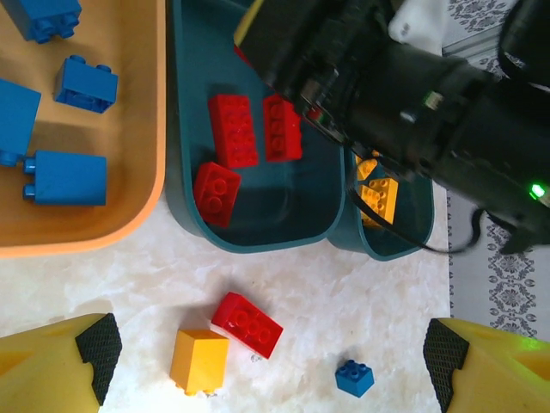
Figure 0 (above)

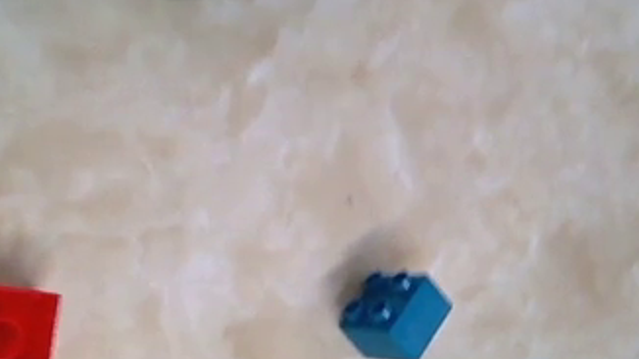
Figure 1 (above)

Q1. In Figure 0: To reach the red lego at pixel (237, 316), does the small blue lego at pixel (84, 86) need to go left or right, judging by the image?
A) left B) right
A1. B)

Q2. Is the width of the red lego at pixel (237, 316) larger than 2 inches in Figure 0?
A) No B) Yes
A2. A)

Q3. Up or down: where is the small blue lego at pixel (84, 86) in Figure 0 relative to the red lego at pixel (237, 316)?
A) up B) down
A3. A)

